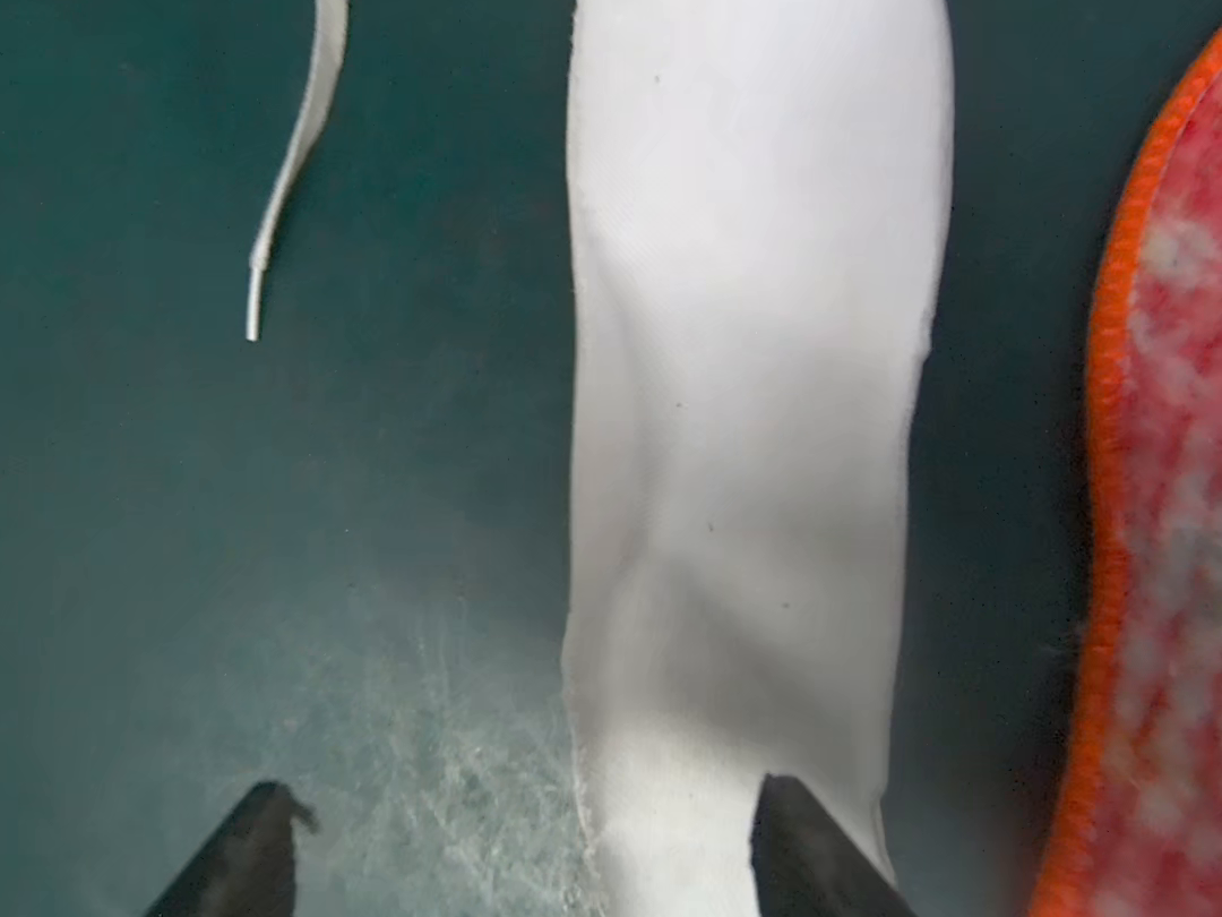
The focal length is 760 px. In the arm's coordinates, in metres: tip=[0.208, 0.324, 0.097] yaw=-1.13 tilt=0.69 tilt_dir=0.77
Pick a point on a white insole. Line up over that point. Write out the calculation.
White insole: pixel (741, 322)
Where the gripper would land: (620, 713)
Offset right in the picture ≈ 0.029 m
Offset up in the picture ≈ 0.077 m
Picture right, in the arm's axes = (cos(yaw), sin(yaw)) = (cos(-1.13), sin(-1.13)) = (0.427, -0.904)
Picture up, in the arm's axes = (-sin(yaw), cos(yaw)) = (0.904, 0.427)
Move = offset right × picture right + offset up × picture up = 0.029 × (0.427, -0.904) + 0.077 × (0.904, 0.427) = (0.082, 0.007) m
Goal = tip + move = (0.208, 0.324) + (0.082, 0.007) = (0.290, 0.331) m
Length of the move = √(0.082² + 0.007²) = 0.082 m
Already lined up (within 0.02 m)? 0.082 ≥ 0.02, so no
